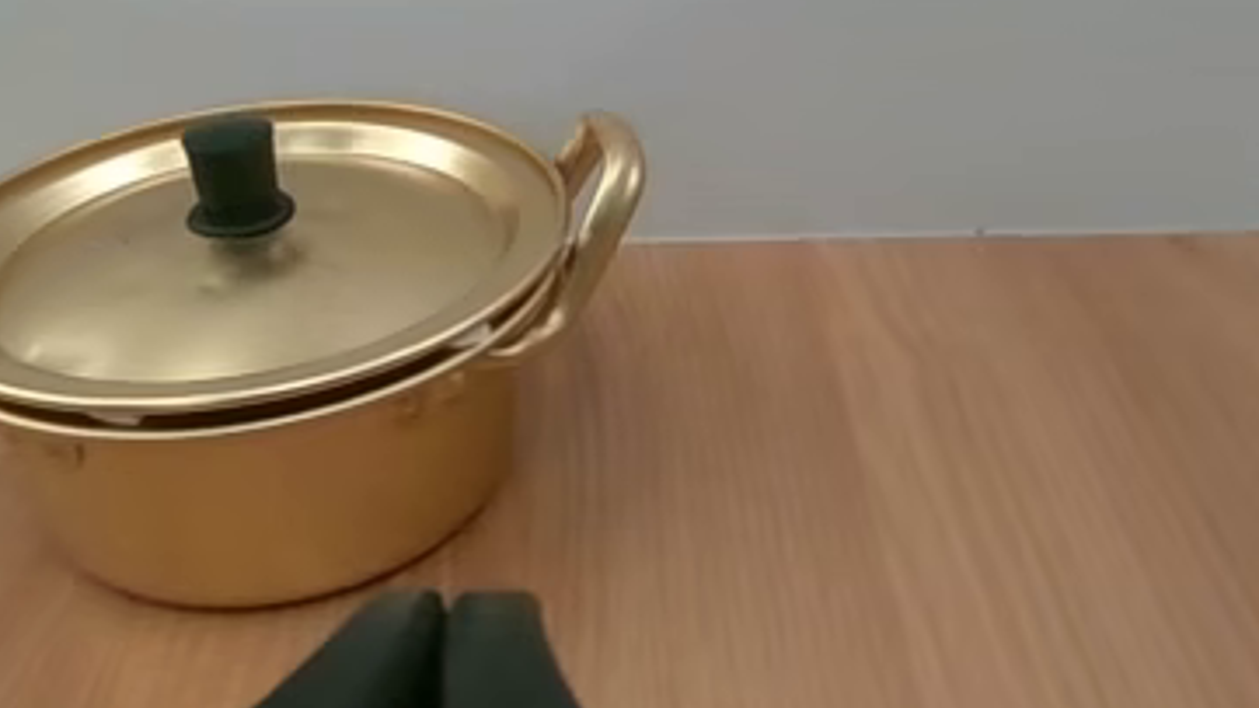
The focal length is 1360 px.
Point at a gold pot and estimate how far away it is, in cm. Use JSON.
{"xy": [238, 357], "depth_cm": 30.4}
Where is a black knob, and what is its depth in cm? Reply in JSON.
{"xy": [231, 151], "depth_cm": 33.6}
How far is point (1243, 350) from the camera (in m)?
0.425
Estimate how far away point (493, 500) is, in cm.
37.3
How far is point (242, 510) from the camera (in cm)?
31.4
